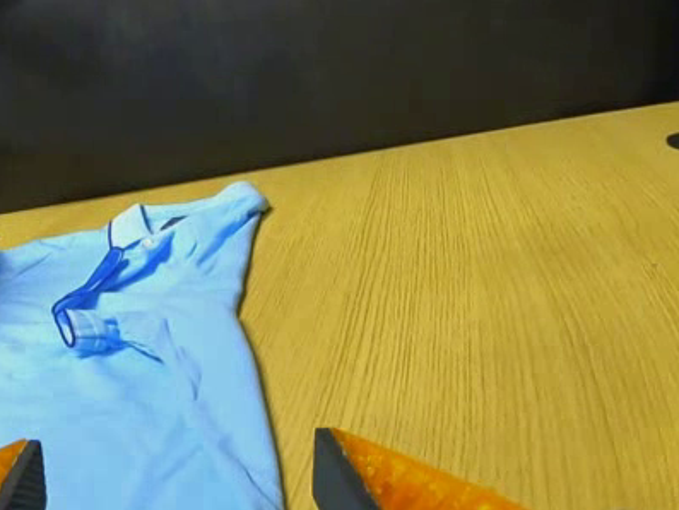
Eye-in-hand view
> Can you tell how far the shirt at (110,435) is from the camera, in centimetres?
Estimated at 25.0 cm.
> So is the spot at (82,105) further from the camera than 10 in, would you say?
Yep
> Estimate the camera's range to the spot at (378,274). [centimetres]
About 36.8 cm.
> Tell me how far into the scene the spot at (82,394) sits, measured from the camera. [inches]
Depth: 11.1 in.
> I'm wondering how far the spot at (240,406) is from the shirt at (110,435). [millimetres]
Close to 71 mm.
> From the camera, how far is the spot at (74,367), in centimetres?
The camera is 30.7 cm from the spot at (74,367).
